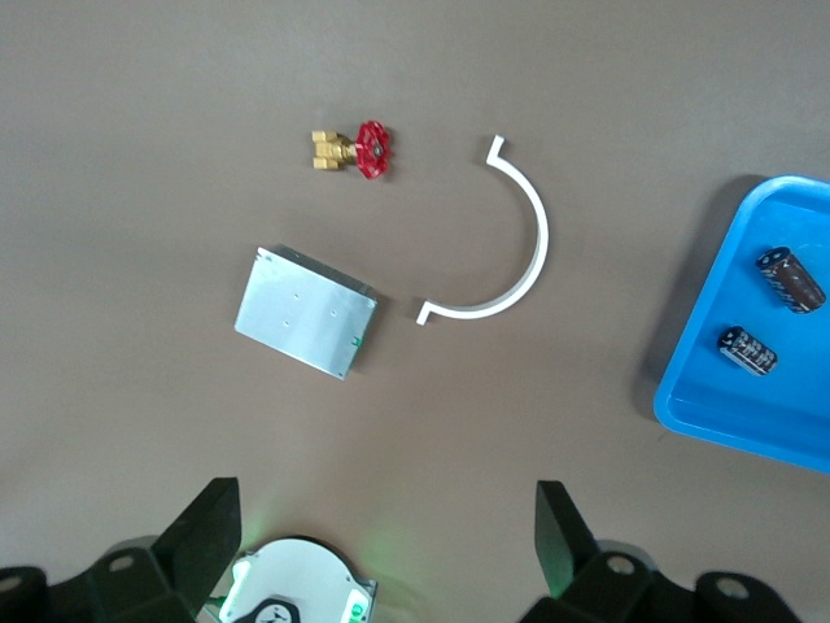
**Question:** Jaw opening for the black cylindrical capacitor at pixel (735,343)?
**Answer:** It's about 0.029 metres across.

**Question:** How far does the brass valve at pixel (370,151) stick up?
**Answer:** It's 0.048 metres tall.

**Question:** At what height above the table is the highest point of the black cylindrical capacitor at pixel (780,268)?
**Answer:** It reaches 0.029 metres.

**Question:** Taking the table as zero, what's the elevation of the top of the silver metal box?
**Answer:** Its top is 0.038 metres up.

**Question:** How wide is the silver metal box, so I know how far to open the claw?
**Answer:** roughly 0.131 metres

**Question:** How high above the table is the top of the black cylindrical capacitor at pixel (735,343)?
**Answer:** It reaches 0.033 metres.

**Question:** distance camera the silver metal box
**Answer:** The depth is 0.517 metres.

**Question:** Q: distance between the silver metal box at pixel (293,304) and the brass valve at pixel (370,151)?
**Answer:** approx 0.173 metres

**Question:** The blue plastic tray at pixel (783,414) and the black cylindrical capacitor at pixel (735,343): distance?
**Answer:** Roughly 0.120 metres in a straight line.

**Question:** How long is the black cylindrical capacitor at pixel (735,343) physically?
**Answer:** I'd put the black cylindrical capacitor at pixel (735,343) at 0.056 metres.

